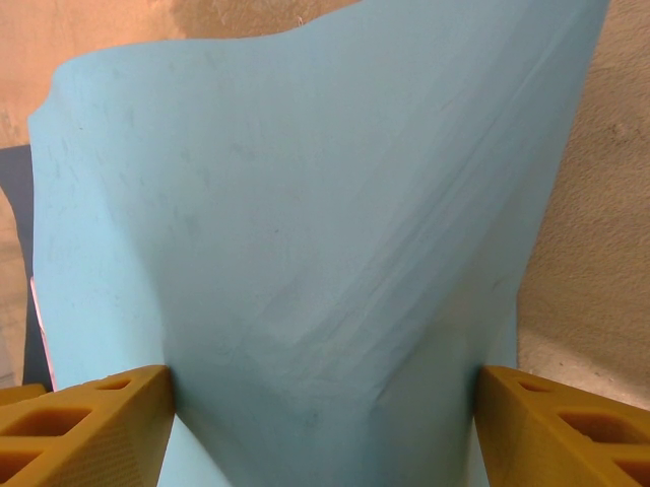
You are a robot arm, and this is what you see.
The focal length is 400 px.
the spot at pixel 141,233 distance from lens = 101 millimeters
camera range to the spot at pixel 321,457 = 80 millimeters
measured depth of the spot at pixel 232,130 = 94 millimeters
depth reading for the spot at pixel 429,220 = 85 millimeters
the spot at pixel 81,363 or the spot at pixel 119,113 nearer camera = the spot at pixel 119,113
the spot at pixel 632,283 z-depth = 91 millimeters
